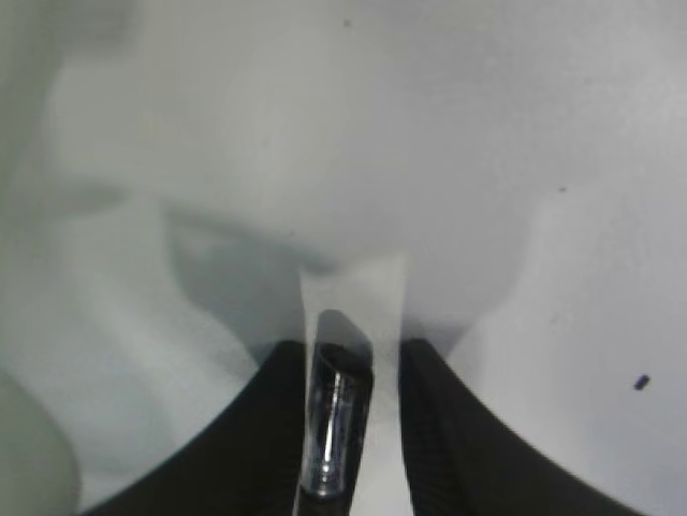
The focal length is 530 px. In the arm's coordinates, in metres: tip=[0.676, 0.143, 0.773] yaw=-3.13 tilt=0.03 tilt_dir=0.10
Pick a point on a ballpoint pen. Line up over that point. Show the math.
Ballpoint pen: at (332, 431)
Spot straight below the gripper: (354, 379)
Error right in the image: about -0.005 m
Error up in the image: about -0.004 m
Image right, in the arm's axes = (cos(yaw), sin(yaw)) = (cos(-3.13), sin(-3.13)) = (-1.000, -0.012)
Image up, in the arm's axes = (-sin(yaw), cos(yaw)) = (0.012, -1.000)
Move = error right * image right + error up * image up = -0.005 * (-1.000, -0.012) + (-0.004) * (0.012, -1.000) = (0.005, 0.004) m
New position = tip + move = (0.676, 0.143) + (0.005, 0.004) = (0.681, 0.147) m
Distance to move = sqrt(0.005^2 + 0.004^2) = 0.006 m
Lined up before moving (within 0.02 m)? 0.006 < 0.02, so yes
